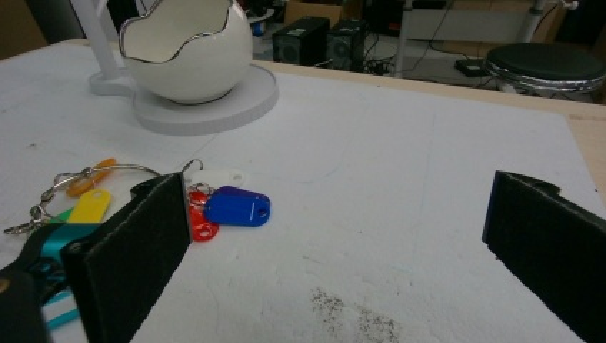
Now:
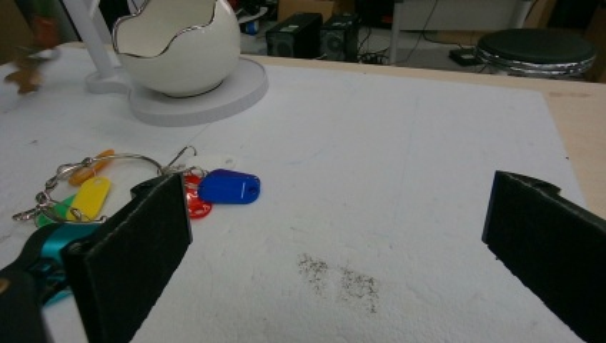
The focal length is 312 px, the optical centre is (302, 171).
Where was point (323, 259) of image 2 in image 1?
[339, 295]
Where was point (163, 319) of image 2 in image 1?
out of view
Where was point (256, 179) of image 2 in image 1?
[266, 199]
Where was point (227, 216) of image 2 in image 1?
[235, 240]
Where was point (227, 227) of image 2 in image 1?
[235, 253]
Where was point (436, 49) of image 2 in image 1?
[442, 58]
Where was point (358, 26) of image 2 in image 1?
[365, 32]
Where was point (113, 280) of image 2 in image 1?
on the gripper
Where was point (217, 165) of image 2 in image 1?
[225, 181]
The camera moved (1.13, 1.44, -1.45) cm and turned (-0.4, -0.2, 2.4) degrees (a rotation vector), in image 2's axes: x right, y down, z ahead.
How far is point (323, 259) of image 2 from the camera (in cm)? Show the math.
Match in image 1: (339, 295)
Lens distortion: small
With the camera's turn undone = (339, 295) rotated by (0.4, 0.2, -2.4) degrees = (345, 291)
Disparity in y = 291 − 259 = 32 px
Pixels from centre = 291 − 171 = 120 px
Depth = (focal length × move down − pixels from centre × move ahead) / disparity = (312 × 1.44 − 120 × (-1.45)) / 32 = (449.28 − (-174)) / 32 = 623.28 / 32 = 19.5 cm
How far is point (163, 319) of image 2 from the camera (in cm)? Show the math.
Match in image 1: out of view, so can't triangulate
Depth ≈ 17.0 cm
